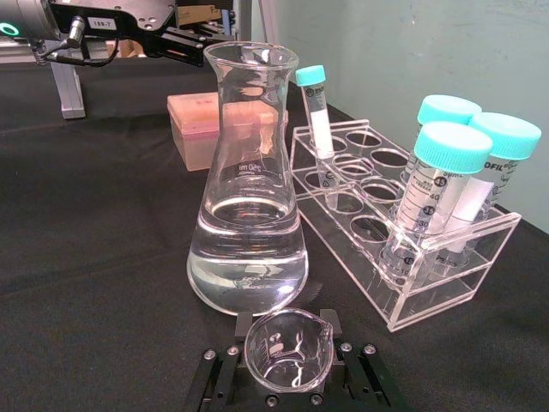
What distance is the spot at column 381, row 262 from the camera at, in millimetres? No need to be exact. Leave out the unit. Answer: 222
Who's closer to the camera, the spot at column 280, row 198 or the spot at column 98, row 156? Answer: spot at column 280, row 198
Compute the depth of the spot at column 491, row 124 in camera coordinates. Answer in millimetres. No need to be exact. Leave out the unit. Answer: 177
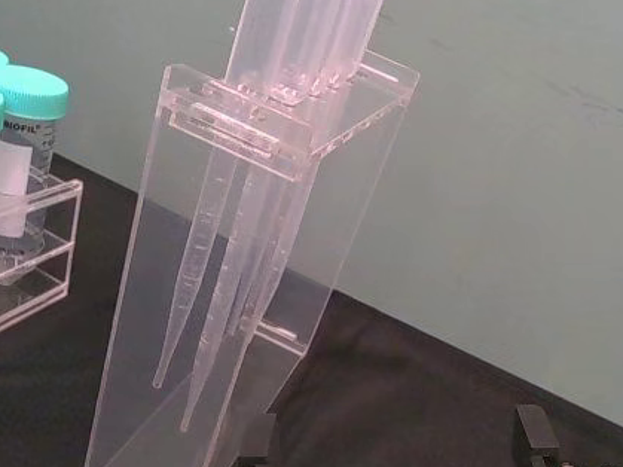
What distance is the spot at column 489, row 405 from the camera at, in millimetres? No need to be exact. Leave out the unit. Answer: 382
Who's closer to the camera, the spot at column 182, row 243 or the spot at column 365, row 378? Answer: spot at column 182, row 243
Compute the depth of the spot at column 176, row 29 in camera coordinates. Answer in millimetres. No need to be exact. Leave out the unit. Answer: 814
